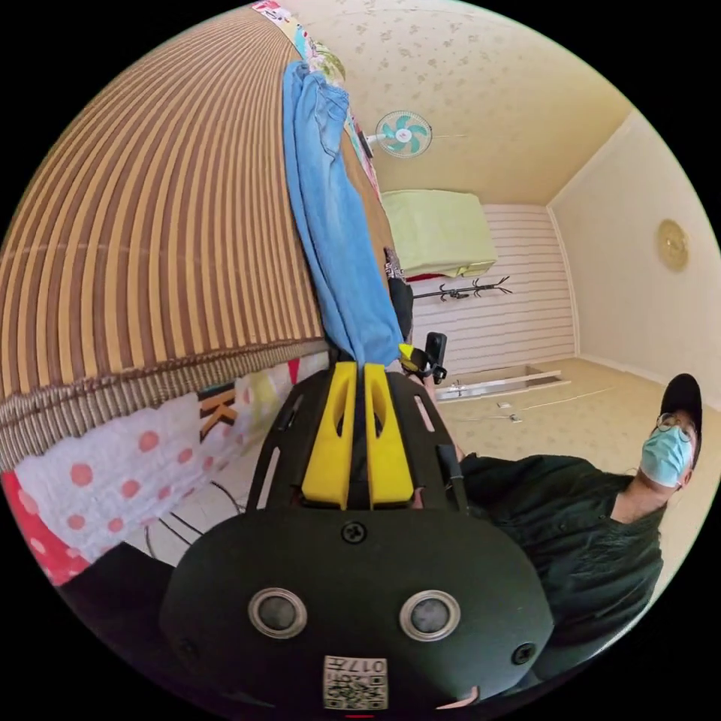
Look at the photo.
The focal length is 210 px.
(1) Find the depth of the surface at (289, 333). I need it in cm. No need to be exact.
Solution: 17
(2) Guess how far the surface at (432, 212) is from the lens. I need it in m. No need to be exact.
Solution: 1.88
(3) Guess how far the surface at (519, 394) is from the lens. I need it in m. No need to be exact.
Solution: 1.68
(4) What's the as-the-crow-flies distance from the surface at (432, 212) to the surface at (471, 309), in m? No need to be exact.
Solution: 1.24
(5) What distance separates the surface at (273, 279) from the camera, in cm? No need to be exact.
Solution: 15
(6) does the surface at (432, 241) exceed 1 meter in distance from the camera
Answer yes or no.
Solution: yes
